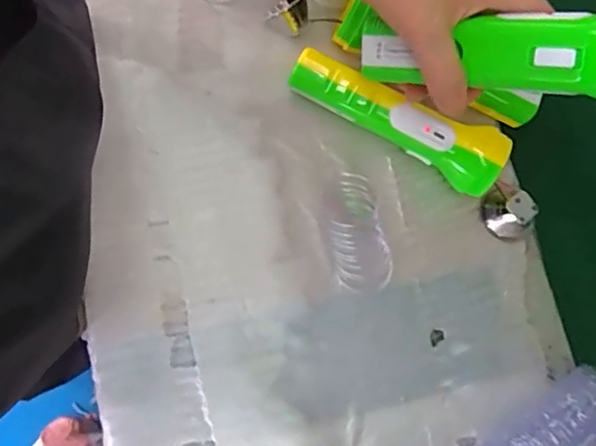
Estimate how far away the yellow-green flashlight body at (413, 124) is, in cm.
41.8
